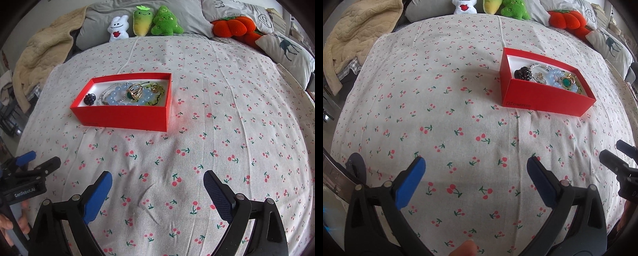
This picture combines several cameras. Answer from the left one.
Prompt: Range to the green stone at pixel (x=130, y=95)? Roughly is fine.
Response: 7 in

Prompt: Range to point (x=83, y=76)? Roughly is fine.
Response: 13 in

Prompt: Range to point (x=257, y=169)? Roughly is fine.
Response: 6 in

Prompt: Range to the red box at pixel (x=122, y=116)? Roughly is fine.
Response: 7 in

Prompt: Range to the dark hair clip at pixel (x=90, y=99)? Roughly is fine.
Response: 8 in

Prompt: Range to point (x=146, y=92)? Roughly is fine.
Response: 8 in

